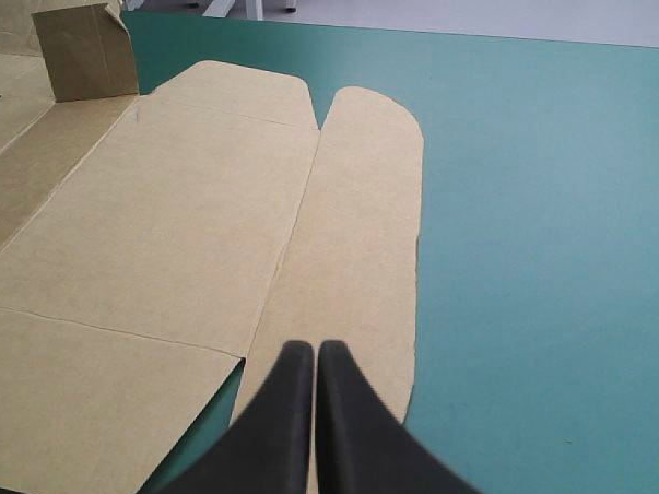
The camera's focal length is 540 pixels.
How far forward is the smooth teal-green cover at (536, 398), measured from the fingertips along where the gripper points?
15.1 cm

Should you shift left or right to be lined up with the smooth teal-green cover at (536, 398)?
right

quick one: wrist camera frame, up or down for the fingers to point at the smooth teal-green cover at (536, 398)
down

